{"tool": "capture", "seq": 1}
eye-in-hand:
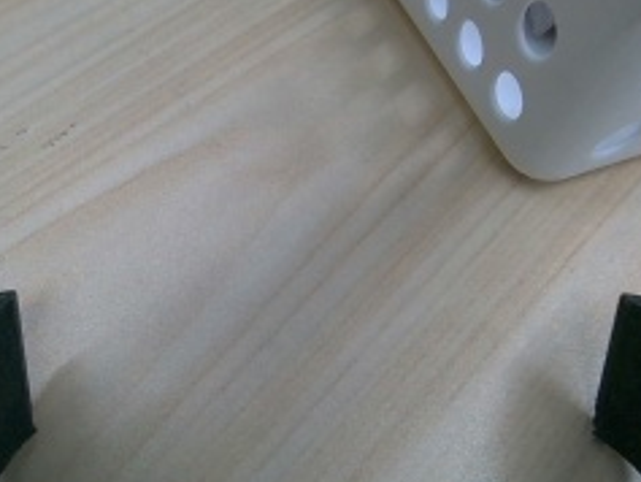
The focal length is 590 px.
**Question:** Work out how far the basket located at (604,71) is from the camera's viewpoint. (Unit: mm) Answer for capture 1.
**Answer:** 93 millimetres

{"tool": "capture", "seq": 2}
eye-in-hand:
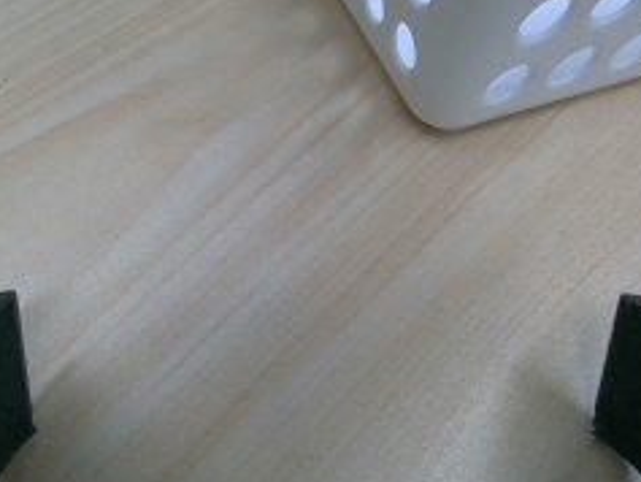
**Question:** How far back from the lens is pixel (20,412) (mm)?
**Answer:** 83 millimetres

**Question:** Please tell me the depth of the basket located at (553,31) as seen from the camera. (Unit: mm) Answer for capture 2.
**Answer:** 106 millimetres

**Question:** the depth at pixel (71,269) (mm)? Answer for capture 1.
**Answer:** 105 millimetres

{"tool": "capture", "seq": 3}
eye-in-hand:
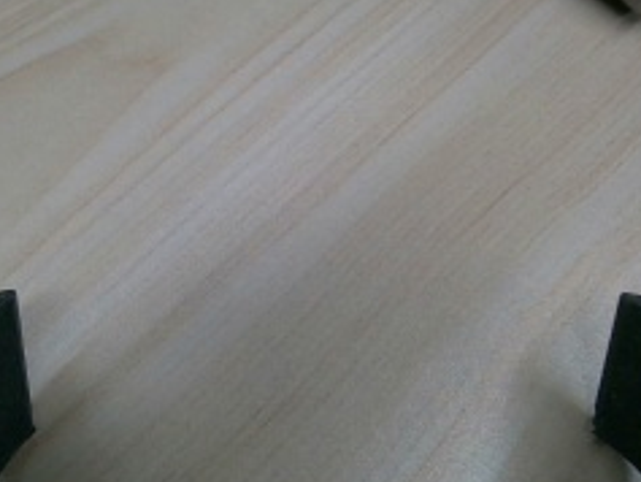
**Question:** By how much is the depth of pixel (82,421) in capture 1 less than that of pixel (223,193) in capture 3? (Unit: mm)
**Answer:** 25 millimetres

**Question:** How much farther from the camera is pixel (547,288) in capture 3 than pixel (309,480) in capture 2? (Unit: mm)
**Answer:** 22 millimetres

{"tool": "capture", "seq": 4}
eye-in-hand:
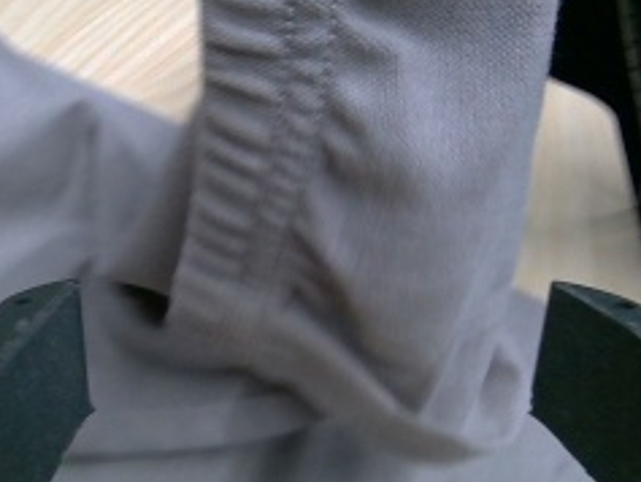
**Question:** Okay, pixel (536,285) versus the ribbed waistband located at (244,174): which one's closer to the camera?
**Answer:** the ribbed waistband located at (244,174)

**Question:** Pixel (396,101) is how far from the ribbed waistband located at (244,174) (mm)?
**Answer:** 30 millimetres

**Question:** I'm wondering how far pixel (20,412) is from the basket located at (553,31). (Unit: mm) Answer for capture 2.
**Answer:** 107 millimetres

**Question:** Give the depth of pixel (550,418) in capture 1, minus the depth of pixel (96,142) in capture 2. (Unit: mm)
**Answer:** -20 millimetres

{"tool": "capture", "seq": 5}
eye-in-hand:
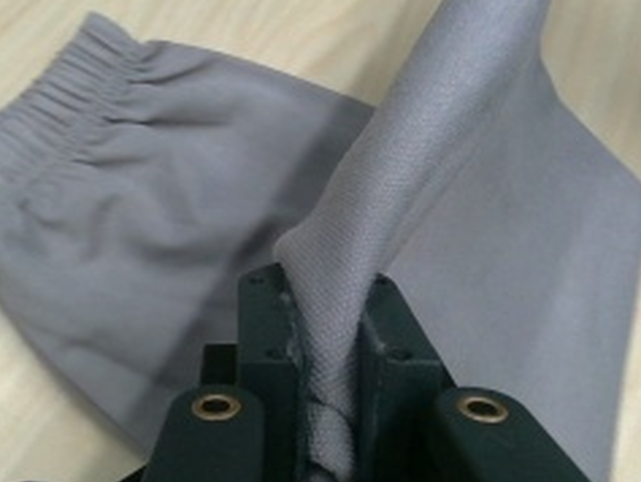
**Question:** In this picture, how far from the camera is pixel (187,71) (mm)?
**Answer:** 279 millimetres

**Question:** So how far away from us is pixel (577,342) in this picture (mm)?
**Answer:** 248 millimetres

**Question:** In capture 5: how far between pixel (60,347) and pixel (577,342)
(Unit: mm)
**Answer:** 205 millimetres

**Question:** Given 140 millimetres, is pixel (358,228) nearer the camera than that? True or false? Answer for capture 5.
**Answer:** true

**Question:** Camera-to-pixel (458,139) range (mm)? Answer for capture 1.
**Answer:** 128 millimetres

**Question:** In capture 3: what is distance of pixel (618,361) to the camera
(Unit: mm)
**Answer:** 85 millimetres

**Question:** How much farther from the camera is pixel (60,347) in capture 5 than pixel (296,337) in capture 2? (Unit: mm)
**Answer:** 107 millimetres

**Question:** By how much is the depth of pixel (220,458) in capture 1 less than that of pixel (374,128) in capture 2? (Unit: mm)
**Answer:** 37 millimetres

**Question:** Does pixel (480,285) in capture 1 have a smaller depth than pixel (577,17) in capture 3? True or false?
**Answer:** true

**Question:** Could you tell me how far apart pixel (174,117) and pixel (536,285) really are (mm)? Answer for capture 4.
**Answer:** 181 millimetres

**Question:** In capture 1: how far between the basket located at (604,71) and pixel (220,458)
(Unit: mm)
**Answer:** 83 millimetres

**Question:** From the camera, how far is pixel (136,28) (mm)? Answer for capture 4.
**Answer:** 321 millimetres

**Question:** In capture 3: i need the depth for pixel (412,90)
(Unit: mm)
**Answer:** 134 millimetres

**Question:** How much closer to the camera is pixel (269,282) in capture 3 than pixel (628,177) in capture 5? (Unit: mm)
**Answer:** 191 millimetres

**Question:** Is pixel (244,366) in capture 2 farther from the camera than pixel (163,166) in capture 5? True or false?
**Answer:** false

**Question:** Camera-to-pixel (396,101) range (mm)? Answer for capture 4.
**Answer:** 103 millimetres

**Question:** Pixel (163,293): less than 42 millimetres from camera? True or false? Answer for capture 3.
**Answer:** false

